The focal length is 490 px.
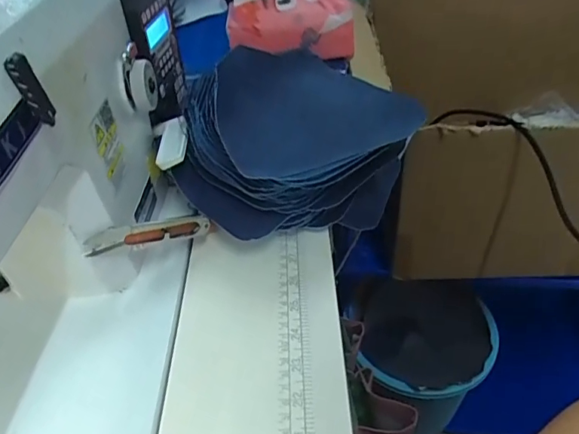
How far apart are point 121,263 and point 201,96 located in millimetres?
167

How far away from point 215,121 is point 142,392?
23.1 cm

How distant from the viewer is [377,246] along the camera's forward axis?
762 mm

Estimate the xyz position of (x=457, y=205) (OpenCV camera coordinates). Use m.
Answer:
(0.239, -0.017, 0.698)

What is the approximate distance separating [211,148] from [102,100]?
0.108 m

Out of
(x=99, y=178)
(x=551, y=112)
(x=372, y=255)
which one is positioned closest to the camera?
(x=99, y=178)

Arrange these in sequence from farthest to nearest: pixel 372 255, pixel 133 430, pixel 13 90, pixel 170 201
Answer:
pixel 372 255, pixel 170 201, pixel 133 430, pixel 13 90

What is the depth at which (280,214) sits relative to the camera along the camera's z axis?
0.418 m

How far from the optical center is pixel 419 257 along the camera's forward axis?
30.94 inches

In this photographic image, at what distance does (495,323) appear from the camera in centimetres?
89.1

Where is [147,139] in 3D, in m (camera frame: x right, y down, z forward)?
(-0.138, -0.075, 0.479)

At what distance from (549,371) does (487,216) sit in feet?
1.451

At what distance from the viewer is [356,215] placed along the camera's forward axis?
440 millimetres

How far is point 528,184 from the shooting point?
1.960ft

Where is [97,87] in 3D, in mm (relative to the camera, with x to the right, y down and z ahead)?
(-139, -94, 357)

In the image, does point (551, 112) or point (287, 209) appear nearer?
point (287, 209)

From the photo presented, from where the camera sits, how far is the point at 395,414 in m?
0.695

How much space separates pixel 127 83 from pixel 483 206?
1.687ft

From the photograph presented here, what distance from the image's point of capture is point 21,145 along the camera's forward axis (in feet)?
0.825

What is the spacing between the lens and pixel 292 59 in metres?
0.537

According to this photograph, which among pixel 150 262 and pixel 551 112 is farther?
pixel 551 112

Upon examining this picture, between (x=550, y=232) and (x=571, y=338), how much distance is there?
1.245 ft

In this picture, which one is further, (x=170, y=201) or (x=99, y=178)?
(x=170, y=201)
